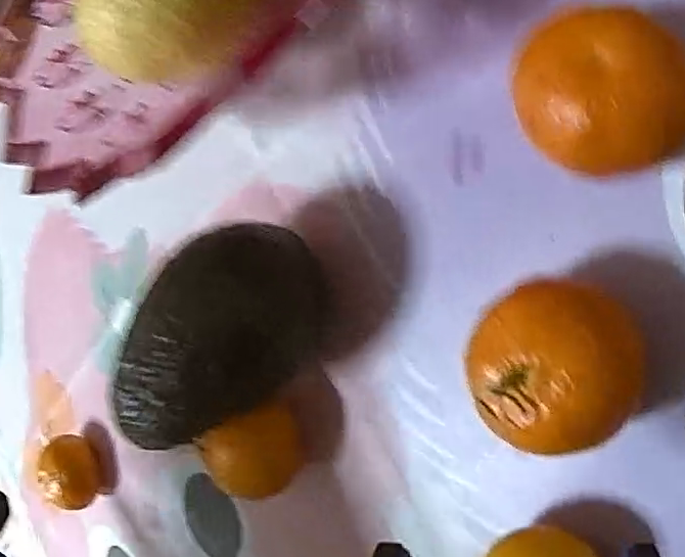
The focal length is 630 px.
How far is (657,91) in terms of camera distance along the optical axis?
12.2 centimetres

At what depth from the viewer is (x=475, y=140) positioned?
0.181m

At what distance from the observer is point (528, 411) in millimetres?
134

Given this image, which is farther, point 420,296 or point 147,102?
point 147,102

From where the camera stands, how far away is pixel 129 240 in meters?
0.292

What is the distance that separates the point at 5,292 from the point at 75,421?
0.127 m

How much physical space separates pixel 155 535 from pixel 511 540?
20.9cm

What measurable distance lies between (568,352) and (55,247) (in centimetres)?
31.1

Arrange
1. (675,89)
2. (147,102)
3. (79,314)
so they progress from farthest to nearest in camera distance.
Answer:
(79,314) → (147,102) → (675,89)

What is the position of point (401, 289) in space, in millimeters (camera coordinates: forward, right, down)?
(197, 18, 4)

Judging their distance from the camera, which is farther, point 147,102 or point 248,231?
point 147,102

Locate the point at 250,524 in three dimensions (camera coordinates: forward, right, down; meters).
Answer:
(0.245, -0.042, 0.099)

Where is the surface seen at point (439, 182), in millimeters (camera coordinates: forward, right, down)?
(189, 28, -30)

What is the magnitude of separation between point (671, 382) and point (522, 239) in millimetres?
58

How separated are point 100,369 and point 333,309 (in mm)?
165

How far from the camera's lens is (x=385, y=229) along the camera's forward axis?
0.657ft

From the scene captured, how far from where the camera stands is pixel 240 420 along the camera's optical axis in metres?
0.202

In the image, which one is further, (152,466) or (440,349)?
(152,466)

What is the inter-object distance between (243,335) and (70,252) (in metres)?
0.204

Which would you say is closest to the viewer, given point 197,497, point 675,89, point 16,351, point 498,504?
point 675,89

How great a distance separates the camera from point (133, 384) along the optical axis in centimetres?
18.4

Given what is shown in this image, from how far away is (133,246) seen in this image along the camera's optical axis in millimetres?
290

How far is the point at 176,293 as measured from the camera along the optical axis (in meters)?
0.180
